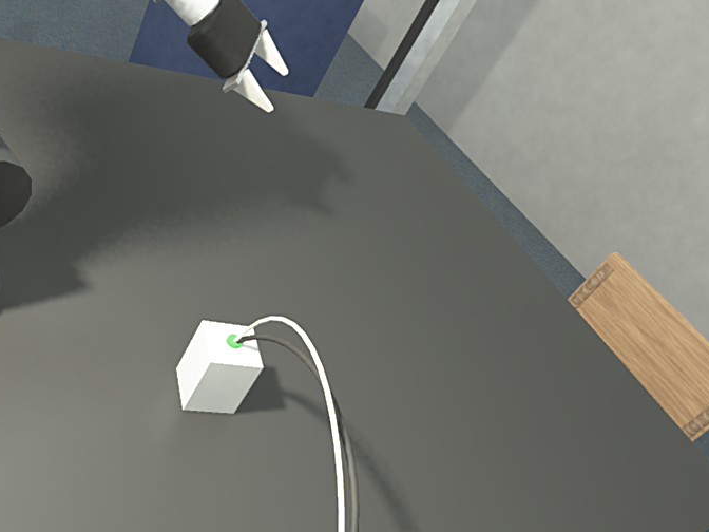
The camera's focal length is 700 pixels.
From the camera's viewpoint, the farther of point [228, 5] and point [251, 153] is point [251, 153].
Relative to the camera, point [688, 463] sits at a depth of 1.2 metres.
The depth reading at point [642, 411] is 1.3 metres.
